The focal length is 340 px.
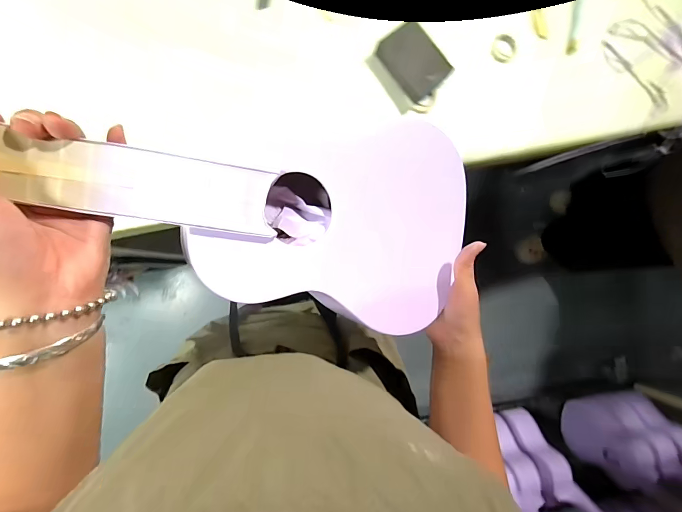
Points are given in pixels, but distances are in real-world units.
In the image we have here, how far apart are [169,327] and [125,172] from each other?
110.0 cm

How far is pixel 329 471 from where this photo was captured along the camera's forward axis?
0.162 meters

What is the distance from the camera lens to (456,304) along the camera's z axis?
35.1cm

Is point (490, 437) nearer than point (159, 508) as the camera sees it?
No

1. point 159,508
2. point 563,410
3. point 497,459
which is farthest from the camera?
point 563,410

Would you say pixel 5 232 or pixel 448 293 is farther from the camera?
pixel 448 293

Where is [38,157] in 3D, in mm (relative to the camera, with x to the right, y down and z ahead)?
(-170, -55, 192)

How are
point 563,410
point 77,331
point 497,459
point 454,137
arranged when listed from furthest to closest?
point 563,410 > point 454,137 > point 497,459 > point 77,331

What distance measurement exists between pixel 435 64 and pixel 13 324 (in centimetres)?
52.9

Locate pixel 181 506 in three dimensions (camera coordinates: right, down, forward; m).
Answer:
(-0.065, 0.102, 0.140)

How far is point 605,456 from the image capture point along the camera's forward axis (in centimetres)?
106.8

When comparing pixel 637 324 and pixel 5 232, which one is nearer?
pixel 5 232

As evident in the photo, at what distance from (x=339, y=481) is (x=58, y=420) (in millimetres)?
176

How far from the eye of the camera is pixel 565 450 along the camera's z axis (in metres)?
1.201

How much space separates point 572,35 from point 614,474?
3.987ft

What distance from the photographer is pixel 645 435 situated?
101.0 centimetres

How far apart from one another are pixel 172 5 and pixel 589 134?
659 millimetres

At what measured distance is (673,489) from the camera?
97.8 cm

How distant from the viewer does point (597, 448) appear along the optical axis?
109.2 cm

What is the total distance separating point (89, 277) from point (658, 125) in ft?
2.715

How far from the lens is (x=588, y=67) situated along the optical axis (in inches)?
21.73

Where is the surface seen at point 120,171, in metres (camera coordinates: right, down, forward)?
(-0.137, -0.053, 0.212)

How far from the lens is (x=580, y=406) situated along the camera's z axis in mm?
1153
